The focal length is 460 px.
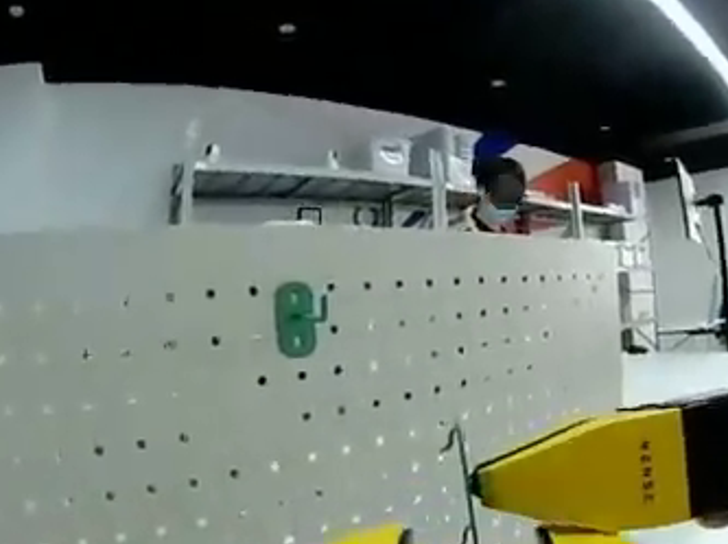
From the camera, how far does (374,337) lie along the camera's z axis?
30.3 cm

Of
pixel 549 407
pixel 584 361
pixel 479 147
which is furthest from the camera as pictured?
pixel 479 147

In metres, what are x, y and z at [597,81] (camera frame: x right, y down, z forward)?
(1.802, -1.602, 3.188)

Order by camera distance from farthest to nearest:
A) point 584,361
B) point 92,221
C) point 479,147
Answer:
point 479,147
point 92,221
point 584,361

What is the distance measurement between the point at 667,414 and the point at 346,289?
0.23 metres

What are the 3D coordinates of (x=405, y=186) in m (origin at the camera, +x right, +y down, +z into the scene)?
(0.245, -0.525, 2.820)

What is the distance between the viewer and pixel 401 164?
2.73 m

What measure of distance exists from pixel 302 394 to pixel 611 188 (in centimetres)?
489.0

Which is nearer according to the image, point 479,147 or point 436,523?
point 436,523

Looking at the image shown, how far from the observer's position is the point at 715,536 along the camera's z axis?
36.6cm

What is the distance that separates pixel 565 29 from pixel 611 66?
702 mm

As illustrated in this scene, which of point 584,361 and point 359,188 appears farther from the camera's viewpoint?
point 359,188

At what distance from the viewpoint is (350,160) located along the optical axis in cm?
322.2

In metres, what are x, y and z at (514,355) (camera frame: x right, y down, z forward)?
(0.125, 0.069, 0.368)

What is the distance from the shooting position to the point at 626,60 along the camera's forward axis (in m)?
2.85

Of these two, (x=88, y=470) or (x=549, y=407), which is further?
(x=549, y=407)

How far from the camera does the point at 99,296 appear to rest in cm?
22.2

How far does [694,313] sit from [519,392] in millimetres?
5133

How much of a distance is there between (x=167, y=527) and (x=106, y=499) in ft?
0.13

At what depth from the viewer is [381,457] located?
0.967 feet

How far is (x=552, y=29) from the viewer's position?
2596 mm

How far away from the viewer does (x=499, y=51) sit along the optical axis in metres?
2.87

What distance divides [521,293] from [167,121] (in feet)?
9.06
